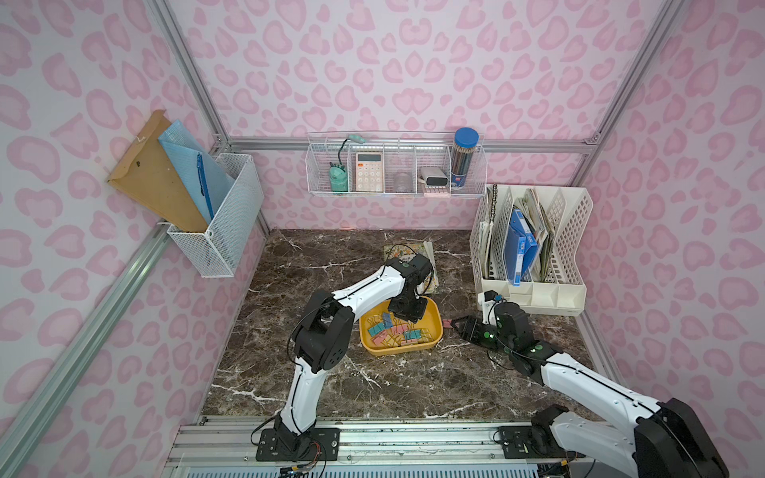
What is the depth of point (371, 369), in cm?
87.2
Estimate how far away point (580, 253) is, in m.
1.10
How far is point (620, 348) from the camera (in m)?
0.92
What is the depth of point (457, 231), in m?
1.23
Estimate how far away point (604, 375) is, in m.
0.87
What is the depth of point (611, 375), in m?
0.88
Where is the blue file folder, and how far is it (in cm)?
(520, 249), 88.3 cm
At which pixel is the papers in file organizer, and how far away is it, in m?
(529, 206), 0.968 m
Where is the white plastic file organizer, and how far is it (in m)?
(525, 250), 0.885 m
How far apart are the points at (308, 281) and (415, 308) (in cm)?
44.8
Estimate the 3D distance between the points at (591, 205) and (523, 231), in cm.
23.6
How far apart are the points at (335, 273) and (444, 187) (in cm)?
49.4
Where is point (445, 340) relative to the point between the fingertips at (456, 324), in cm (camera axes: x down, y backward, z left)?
6.9, -7.6, 1.7
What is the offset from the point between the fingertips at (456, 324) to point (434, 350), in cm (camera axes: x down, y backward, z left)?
9.2, -5.6, 5.4
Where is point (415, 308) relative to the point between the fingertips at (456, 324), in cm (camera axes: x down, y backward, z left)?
-5.1, 2.3, 11.7
